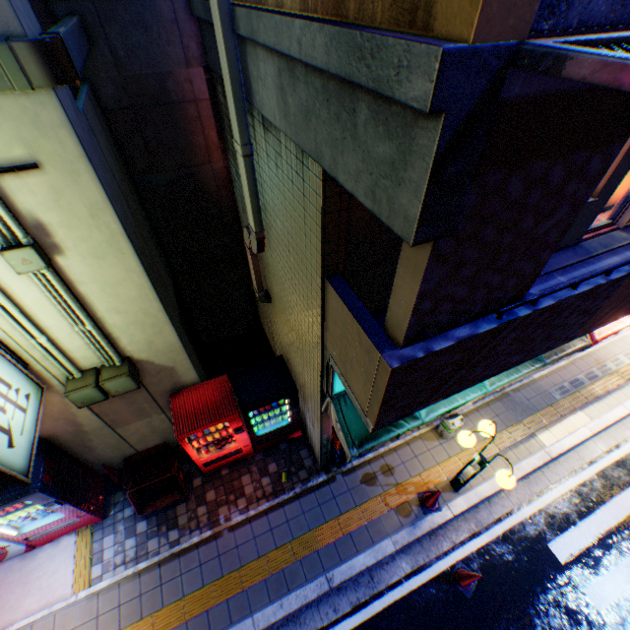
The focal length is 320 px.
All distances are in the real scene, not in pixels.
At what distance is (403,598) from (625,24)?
25.2ft

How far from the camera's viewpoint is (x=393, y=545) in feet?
19.8

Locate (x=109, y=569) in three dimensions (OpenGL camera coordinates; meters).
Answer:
(-3.81, -4.72, -5.84)

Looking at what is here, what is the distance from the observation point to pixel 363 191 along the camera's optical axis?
5.98 feet

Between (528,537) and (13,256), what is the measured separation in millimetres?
9438

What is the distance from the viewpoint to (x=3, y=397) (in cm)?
361

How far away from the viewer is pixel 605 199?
4.64 m

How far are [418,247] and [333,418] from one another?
138 inches

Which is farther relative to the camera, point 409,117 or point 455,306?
point 455,306

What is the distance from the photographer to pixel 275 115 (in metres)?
2.81

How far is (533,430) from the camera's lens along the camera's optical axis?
24.7 feet

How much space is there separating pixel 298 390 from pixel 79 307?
406 centimetres

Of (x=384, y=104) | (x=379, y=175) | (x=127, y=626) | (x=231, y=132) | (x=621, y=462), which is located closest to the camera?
(x=384, y=104)

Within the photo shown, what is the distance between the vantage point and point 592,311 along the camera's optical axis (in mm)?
3518

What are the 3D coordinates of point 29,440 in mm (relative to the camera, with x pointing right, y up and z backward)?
(-3434, -1507, -3783)

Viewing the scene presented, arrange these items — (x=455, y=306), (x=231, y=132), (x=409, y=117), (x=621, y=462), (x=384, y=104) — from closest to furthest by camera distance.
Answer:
1. (x=409, y=117)
2. (x=384, y=104)
3. (x=455, y=306)
4. (x=231, y=132)
5. (x=621, y=462)

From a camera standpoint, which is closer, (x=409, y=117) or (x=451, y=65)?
(x=451, y=65)

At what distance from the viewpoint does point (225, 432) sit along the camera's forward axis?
626 centimetres

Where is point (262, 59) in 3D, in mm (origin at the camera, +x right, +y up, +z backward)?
(-449, 2178, -2686)

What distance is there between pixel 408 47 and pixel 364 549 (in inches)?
288

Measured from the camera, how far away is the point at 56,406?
5105 mm

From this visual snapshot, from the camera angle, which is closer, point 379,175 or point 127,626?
point 379,175

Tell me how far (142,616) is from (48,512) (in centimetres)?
247
